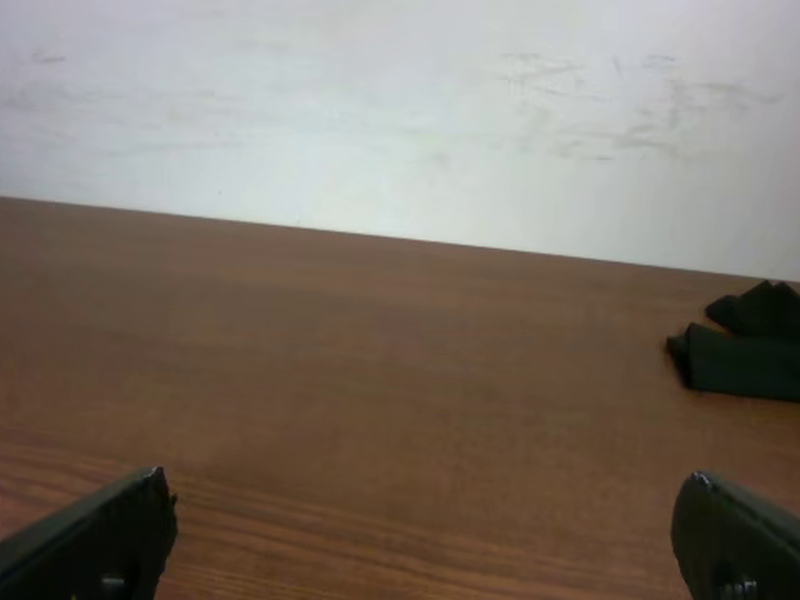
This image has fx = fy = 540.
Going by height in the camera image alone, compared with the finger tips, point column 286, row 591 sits lower.
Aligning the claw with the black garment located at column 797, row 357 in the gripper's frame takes 29.5 centimeters to the right and 14.9 centimeters down.
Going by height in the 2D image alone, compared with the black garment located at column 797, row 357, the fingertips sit lower.
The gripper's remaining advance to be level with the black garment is 29.9 centimeters.
